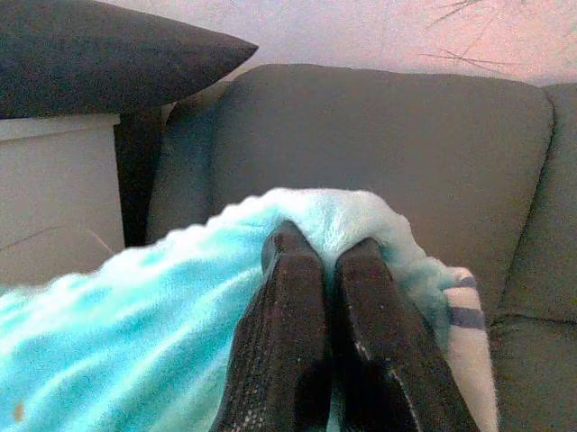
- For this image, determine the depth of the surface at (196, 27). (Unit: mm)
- Roughly 522 mm.
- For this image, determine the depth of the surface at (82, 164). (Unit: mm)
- Roughly 547 mm.
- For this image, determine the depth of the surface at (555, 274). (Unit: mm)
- Roughly 507 mm.
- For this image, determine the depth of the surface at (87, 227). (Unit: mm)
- Roughly 571 mm.
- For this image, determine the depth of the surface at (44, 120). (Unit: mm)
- Roughly 471 mm.
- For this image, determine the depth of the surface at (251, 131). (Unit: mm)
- Roughly 537 mm.
